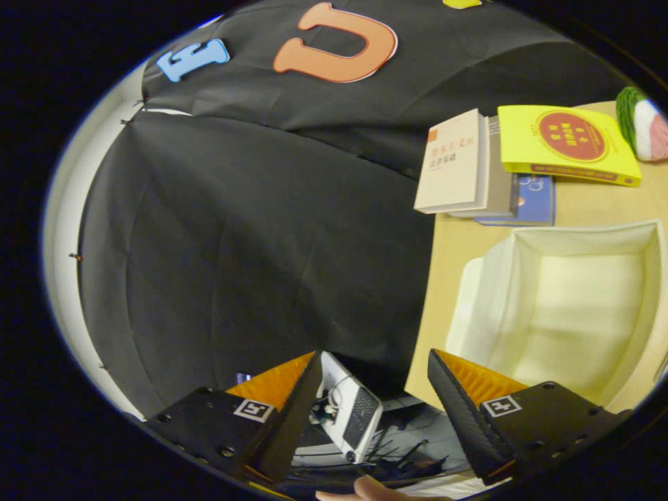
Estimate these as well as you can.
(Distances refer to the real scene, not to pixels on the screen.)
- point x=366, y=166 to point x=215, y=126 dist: 630 millimetres
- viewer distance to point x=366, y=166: 760 millimetres
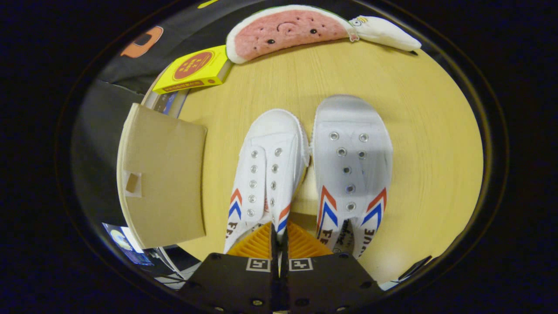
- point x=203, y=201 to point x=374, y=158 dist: 277 millimetres
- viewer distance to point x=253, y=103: 213 millimetres
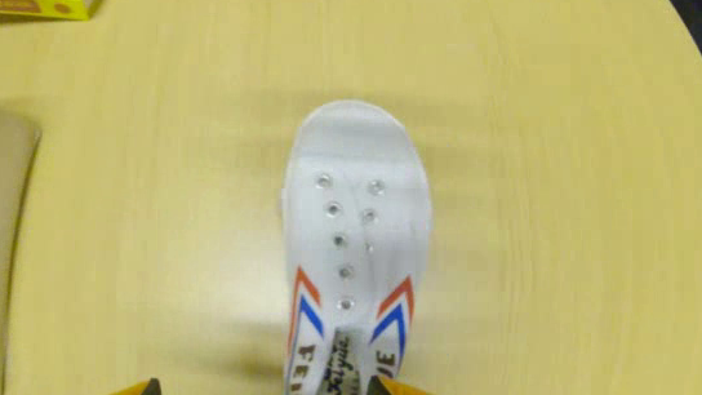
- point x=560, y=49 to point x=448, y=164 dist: 175 millimetres
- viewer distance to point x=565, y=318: 249 millimetres
